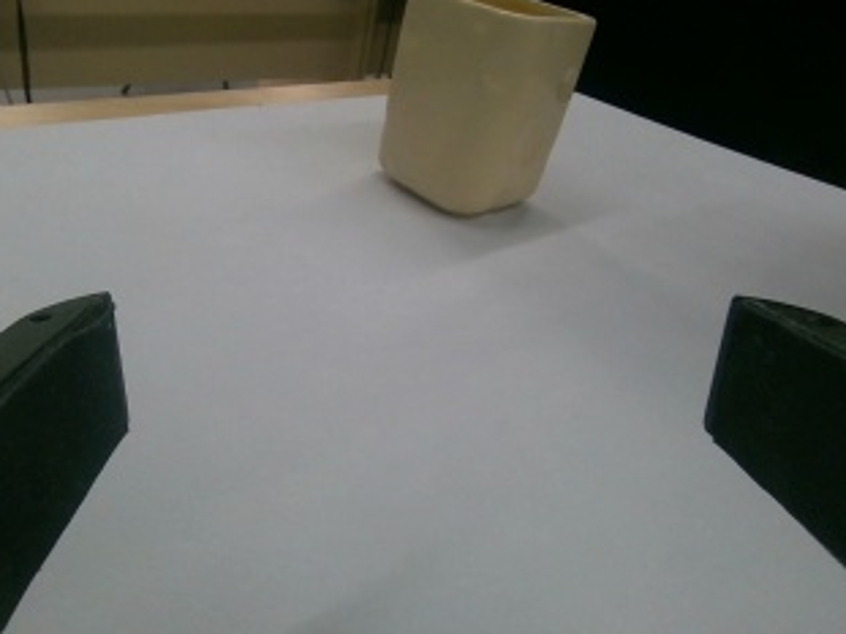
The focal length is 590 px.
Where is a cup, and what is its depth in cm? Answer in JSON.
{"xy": [491, 44], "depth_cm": 28.8}
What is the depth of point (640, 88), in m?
0.865
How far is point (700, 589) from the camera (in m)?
0.172
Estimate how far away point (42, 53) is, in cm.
136.5
